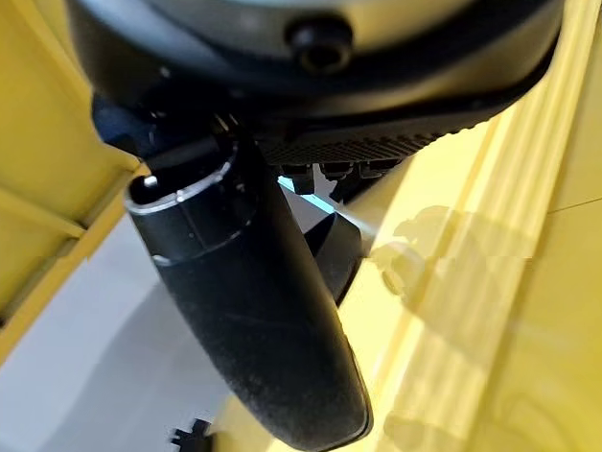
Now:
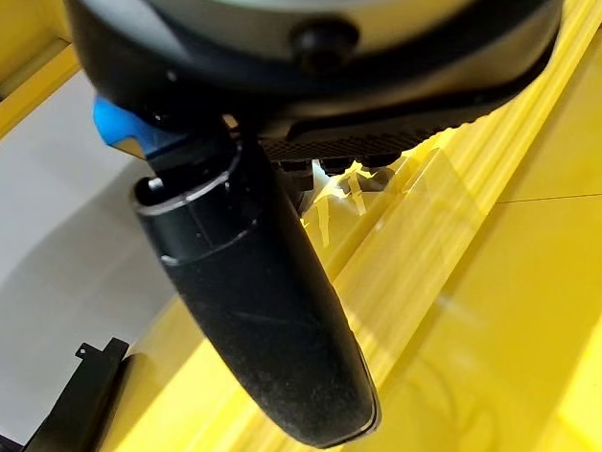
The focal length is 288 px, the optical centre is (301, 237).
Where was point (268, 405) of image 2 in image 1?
on the gripper
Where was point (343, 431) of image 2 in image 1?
on the gripper
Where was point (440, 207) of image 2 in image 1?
[476, 262]
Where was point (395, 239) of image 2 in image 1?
[444, 297]
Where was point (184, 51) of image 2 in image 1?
on the gripper
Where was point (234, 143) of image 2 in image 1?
on the gripper
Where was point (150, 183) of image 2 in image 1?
on the gripper
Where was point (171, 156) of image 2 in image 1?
on the gripper
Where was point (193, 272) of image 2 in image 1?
on the gripper
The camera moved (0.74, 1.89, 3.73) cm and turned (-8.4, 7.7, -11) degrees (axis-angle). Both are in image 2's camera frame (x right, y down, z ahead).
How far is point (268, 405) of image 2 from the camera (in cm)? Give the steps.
In image 1: it moves with the camera, so can't triangulate
Depth ≈ 6.7 cm
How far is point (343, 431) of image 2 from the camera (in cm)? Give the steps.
In image 1: it moves with the camera, so can't triangulate
Depth ≈ 7.2 cm
